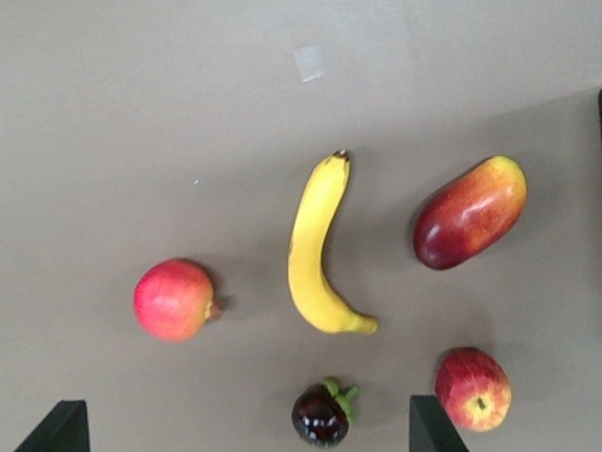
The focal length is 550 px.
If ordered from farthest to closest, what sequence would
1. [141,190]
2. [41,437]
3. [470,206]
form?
[141,190], [470,206], [41,437]

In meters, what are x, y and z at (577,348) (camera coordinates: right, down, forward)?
(0.282, 0.125, 0.565)

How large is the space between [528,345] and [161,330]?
0.371 metres

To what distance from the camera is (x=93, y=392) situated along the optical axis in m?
0.630

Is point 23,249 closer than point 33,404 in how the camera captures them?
Yes

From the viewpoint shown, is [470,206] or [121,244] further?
[121,244]

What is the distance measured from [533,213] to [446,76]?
157 mm

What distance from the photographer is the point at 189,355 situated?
23.84 inches

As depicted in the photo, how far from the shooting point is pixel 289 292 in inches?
22.57

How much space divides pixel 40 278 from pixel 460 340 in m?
0.457

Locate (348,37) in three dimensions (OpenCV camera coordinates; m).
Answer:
(0.043, -0.172, 0.493)

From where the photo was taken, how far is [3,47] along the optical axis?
1.707 feet

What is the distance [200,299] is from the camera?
0.528 meters

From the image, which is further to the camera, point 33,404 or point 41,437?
point 33,404

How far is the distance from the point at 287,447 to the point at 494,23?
49.3 centimetres

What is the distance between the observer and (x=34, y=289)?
59.7cm

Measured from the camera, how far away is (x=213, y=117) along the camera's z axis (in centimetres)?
52.5

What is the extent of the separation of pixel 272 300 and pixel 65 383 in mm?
270

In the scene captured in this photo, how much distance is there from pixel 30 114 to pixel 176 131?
152mm

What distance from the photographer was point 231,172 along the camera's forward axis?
54.0 centimetres

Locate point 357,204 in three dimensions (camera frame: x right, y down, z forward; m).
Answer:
(0.056, -0.021, 0.540)

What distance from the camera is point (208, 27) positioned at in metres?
0.500

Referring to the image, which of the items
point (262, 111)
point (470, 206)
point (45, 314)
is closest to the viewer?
point (470, 206)
